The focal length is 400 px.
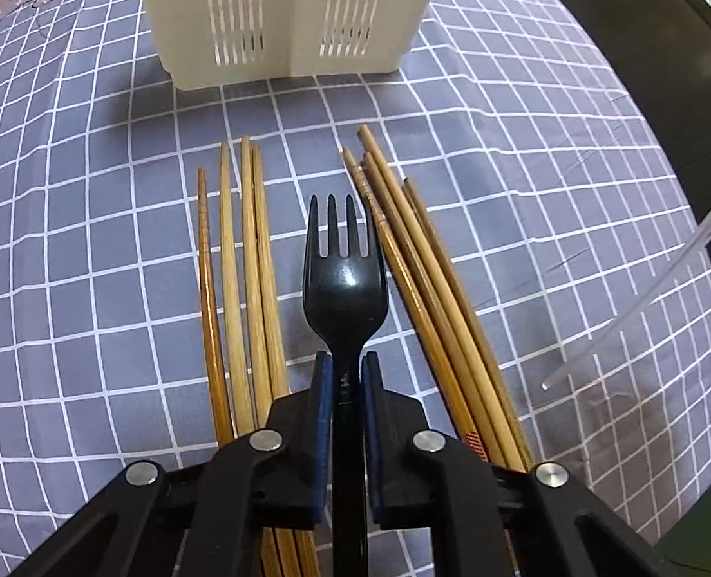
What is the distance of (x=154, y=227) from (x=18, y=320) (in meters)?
0.081

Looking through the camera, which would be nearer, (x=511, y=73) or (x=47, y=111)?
(x=47, y=111)

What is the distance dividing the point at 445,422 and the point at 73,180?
20.1cm

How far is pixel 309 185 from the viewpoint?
0.552 feet

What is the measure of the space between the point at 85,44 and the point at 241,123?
5.45 inches

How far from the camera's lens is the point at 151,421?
0.133 metres

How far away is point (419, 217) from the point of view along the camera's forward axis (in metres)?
0.173

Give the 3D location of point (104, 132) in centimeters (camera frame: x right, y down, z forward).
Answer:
(-12.6, -7.7, 15.8)

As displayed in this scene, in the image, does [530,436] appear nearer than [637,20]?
Yes

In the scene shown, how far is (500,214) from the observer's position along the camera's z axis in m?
0.180

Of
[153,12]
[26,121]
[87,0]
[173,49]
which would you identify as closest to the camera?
[153,12]

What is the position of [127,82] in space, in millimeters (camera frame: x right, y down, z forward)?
(-124, -111, 168)

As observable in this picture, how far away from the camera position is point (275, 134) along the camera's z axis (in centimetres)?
17.2

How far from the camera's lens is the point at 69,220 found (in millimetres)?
145

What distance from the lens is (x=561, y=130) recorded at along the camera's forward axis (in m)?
0.206

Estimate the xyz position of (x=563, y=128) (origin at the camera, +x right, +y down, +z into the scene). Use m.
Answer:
(0.130, -0.097, 0.207)

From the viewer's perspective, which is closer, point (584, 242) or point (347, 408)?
point (347, 408)

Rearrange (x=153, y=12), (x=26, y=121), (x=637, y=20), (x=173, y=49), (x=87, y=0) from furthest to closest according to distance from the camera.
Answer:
(x=637, y=20) > (x=87, y=0) > (x=26, y=121) > (x=173, y=49) > (x=153, y=12)

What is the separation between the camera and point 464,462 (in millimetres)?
74

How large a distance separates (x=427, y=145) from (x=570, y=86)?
0.141 metres

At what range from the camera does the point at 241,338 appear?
0.147 metres

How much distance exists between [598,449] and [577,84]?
0.238m
